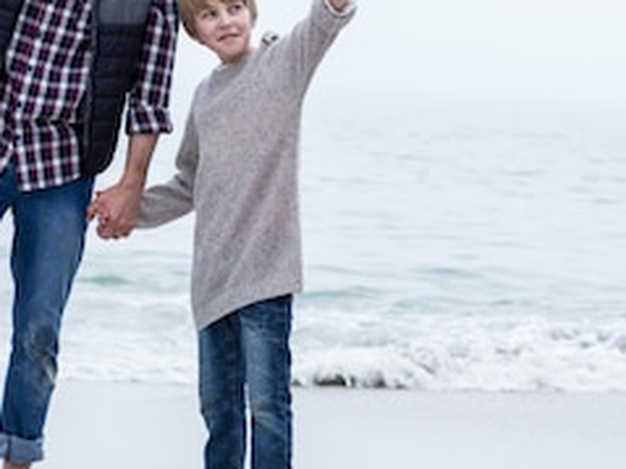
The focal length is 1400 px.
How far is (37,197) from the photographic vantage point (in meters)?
3.53

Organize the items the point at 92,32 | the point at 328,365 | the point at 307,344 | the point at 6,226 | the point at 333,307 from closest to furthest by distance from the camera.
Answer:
the point at 92,32 → the point at 328,365 → the point at 307,344 → the point at 333,307 → the point at 6,226

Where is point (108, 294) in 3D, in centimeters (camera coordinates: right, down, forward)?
(-147, 43, 1014)

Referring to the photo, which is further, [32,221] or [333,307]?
[333,307]

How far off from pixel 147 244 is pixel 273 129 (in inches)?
364

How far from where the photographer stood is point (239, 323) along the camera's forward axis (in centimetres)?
356

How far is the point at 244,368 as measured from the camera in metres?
3.60

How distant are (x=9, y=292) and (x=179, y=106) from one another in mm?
32688

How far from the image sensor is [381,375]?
6.96m

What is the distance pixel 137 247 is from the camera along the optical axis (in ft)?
40.6

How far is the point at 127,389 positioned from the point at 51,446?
58.7 inches

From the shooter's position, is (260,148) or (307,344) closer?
(260,148)

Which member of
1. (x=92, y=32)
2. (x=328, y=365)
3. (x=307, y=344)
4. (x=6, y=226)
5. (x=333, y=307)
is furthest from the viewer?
(x=6, y=226)

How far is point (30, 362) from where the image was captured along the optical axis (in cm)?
362

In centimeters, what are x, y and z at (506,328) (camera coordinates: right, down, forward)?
(133, 64, 961)

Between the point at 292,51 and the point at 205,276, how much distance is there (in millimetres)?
610

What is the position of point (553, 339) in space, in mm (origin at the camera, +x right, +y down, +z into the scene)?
(1472, 639, 8566)

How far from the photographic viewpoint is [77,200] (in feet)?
11.7

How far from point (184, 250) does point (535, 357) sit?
5.30 m

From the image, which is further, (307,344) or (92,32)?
(307,344)

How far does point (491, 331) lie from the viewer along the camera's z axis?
9.51m

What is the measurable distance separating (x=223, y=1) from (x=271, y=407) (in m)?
1.04

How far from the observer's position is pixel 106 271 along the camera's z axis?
11158 millimetres
